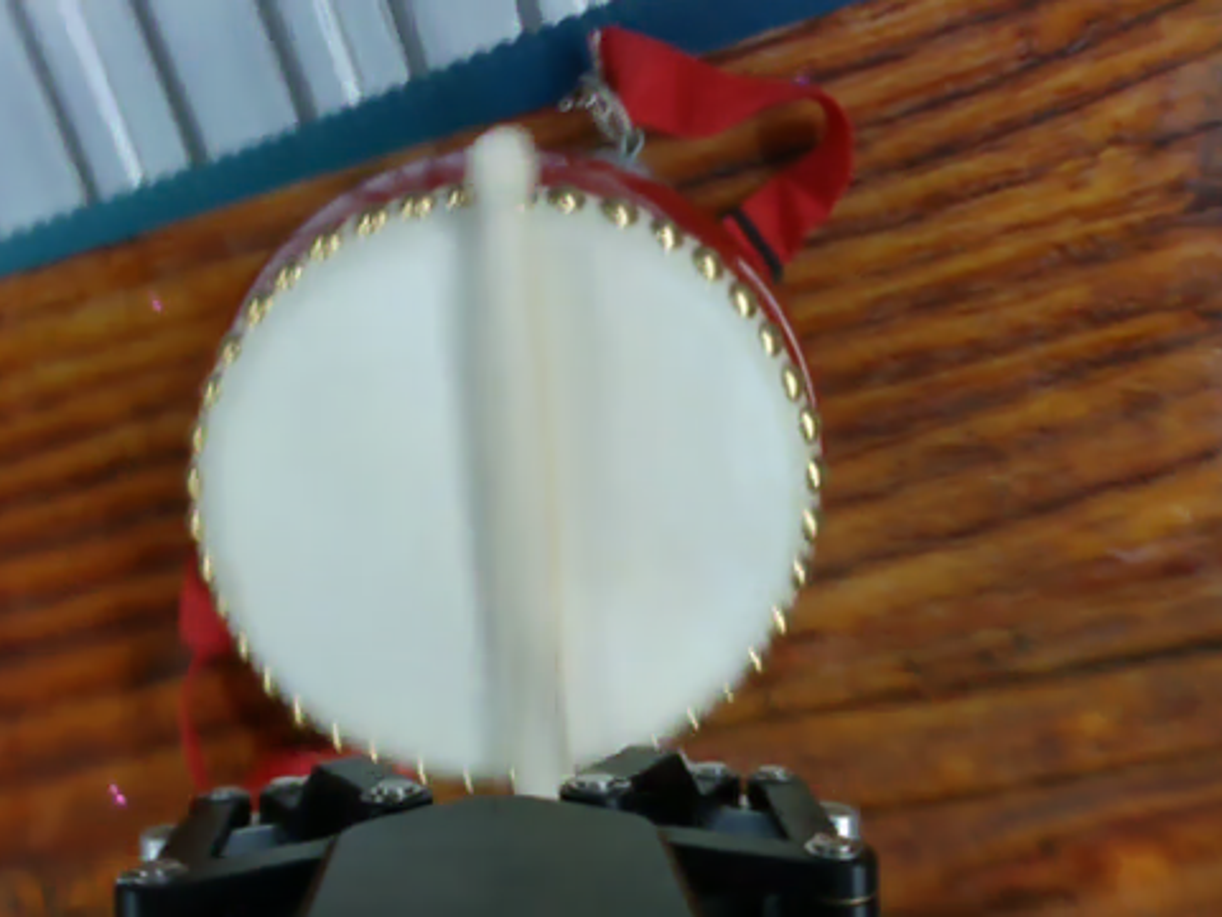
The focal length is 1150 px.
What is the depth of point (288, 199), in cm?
39.1
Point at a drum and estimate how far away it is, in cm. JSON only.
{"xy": [507, 469], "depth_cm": 29.1}
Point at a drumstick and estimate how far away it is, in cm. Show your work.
Location: (507, 342)
Endpoints: (472, 463), (556, 459)
Size in pixels = sqrt((556 - 472)^2 + (463 - 459)^2) = 84 px
True size: about 2.1 cm
Distance from the camera = focal length * true size / size in pixels = 1150 * 2.1 / 84 = 28.8 cm
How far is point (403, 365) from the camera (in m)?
0.286
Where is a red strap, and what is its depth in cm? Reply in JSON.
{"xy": [688, 100], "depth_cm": 35.0}
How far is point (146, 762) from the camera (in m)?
0.446
